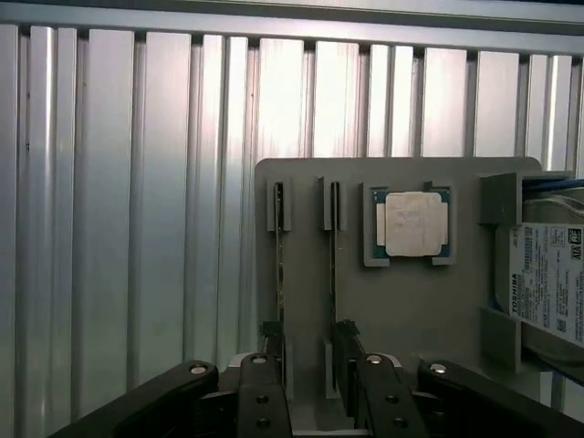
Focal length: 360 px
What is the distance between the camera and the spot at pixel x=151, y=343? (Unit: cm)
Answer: The camera is 25.3 cm from the spot at pixel x=151, y=343.
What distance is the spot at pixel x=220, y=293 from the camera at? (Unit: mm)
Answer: That's 255 mm.
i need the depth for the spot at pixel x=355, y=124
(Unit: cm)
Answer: Its depth is about 25.8 cm.
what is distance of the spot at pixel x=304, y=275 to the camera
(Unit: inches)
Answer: About 9.8 in.
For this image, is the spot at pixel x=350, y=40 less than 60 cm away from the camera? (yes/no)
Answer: yes
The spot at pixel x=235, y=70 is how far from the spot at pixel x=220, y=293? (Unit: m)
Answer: It comes to 0.158 m.
